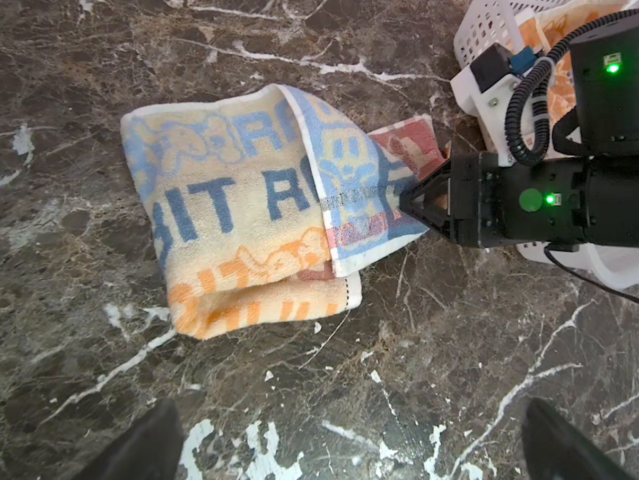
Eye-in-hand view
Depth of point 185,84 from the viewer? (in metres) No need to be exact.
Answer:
The camera is 0.31m from point 185,84.
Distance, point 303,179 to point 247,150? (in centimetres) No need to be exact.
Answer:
I'd say 5cm.
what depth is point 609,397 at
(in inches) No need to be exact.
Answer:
Roughly 16in.
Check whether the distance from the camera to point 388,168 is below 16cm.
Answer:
no
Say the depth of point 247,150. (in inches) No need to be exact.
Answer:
It's roughly 12in from the lens.
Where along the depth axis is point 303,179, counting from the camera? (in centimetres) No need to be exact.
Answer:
30cm from the camera.
